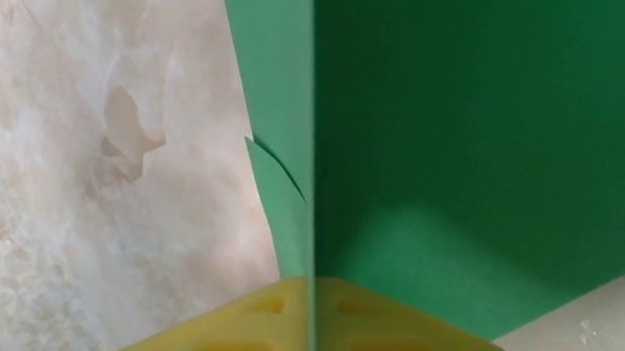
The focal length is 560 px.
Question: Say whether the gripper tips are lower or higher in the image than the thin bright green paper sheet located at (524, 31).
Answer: lower

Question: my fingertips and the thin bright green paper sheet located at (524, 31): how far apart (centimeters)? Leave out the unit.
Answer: 5.5

